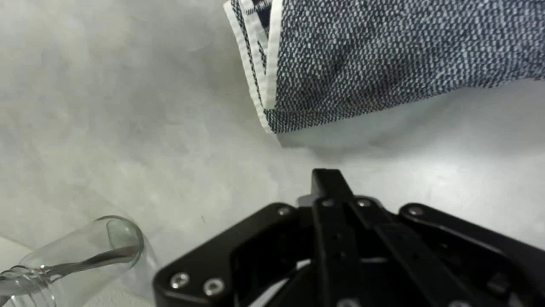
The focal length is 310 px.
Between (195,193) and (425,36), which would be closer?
(425,36)

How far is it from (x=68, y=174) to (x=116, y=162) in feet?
0.299

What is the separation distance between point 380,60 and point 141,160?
29.9 cm

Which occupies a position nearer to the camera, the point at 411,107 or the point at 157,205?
the point at 411,107

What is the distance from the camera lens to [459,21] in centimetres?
18.3

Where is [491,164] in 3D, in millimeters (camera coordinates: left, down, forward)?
(-184, 8, 264)

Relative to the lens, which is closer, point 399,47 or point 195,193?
point 399,47

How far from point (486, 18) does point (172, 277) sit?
209 mm

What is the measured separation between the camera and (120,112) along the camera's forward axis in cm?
37.3

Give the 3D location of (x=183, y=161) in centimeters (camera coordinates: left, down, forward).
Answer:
(10.4, 0.8, 36.3)

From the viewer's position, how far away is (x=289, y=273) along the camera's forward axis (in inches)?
4.73

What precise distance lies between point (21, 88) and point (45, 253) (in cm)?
23.3

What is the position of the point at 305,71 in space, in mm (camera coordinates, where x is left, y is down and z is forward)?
(-23, -59, 224)

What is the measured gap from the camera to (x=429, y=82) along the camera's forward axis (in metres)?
0.207

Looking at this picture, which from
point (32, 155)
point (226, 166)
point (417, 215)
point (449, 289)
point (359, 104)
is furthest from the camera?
point (32, 155)

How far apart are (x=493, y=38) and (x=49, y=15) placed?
0.444 meters

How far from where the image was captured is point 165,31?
0.326 metres

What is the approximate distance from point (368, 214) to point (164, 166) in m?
0.303

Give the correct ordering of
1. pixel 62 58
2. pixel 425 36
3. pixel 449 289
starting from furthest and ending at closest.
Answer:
pixel 62 58 > pixel 425 36 > pixel 449 289

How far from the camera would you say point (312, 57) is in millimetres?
219

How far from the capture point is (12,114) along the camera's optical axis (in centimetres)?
43.6

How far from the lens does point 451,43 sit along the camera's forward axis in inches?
7.48

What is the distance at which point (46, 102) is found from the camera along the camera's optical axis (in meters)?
0.408
